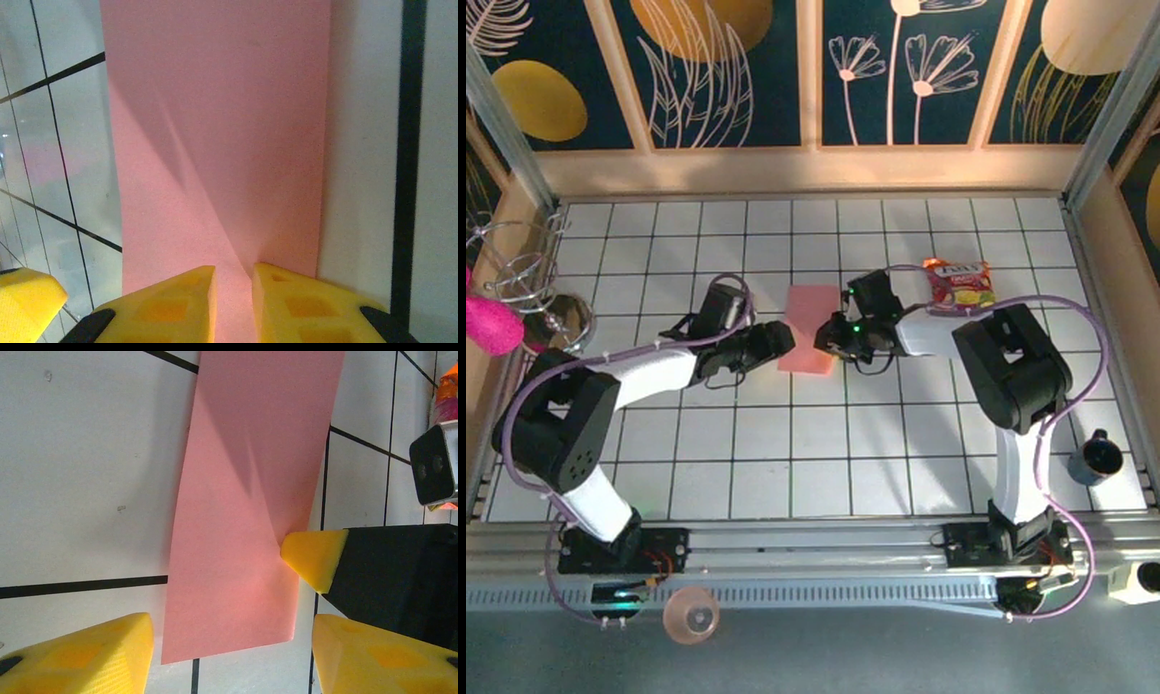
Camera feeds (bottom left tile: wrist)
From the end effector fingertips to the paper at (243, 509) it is 3 in.
